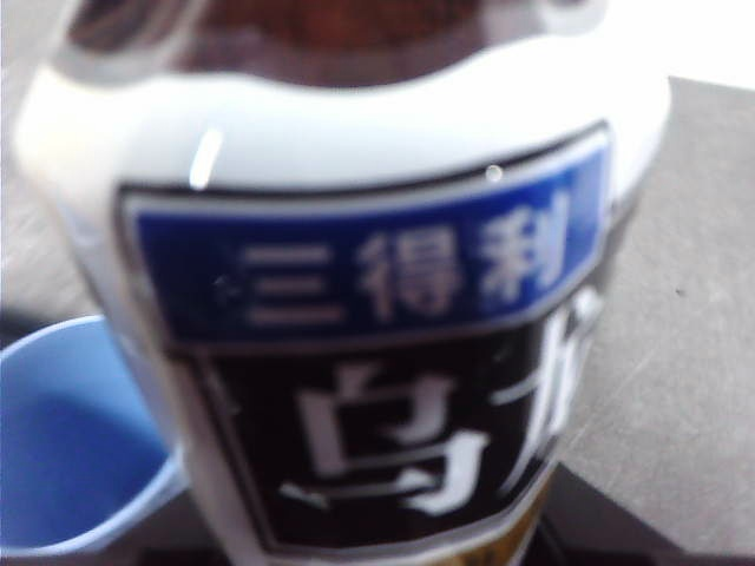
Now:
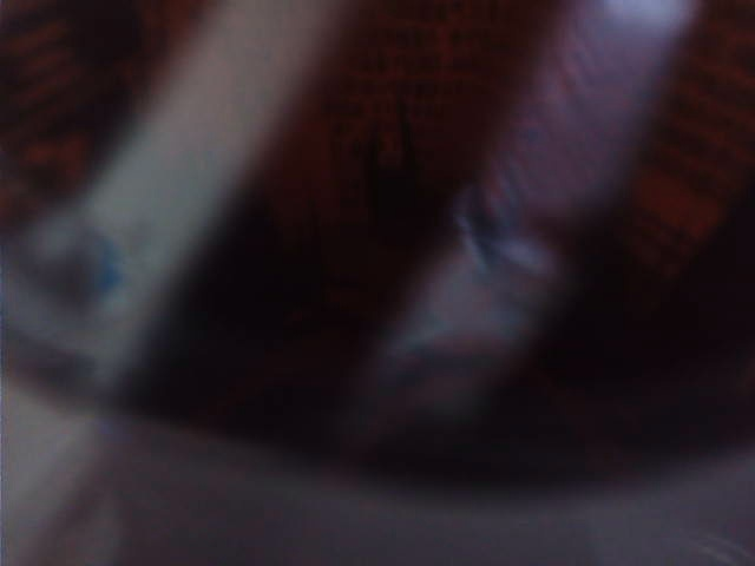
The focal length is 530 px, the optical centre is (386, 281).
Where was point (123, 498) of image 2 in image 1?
on the gripper
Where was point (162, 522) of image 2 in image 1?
on the gripper
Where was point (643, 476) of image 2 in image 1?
on the gripper
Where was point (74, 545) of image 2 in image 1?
on the gripper
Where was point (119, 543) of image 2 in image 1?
on the gripper
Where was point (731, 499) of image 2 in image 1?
on the gripper
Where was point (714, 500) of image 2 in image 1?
on the gripper
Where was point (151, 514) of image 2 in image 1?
on the gripper
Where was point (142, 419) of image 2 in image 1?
on the gripper
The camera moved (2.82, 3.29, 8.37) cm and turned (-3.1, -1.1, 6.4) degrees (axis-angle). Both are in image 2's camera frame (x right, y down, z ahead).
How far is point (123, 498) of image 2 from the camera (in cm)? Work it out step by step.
Same point in image 1: it moves with the camera, so can't triangulate
Depth: about 9.1 cm
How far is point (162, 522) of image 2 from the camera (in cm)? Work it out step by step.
Same point in image 1: it moves with the camera, so can't triangulate
Depth: about 10.3 cm
